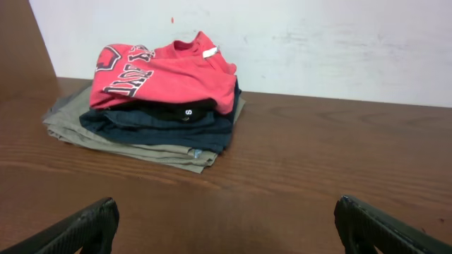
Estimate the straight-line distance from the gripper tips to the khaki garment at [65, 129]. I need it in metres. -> 0.387 metres.
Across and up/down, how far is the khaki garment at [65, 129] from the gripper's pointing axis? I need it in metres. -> 0.267 metres left and 0.096 metres down.
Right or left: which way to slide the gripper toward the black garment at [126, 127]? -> Left.
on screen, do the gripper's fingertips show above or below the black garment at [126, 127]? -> Below.
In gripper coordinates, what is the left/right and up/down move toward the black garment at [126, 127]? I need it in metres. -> 0.157 metres left and 0.083 metres down.
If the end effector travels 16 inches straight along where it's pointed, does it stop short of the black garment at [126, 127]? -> No.
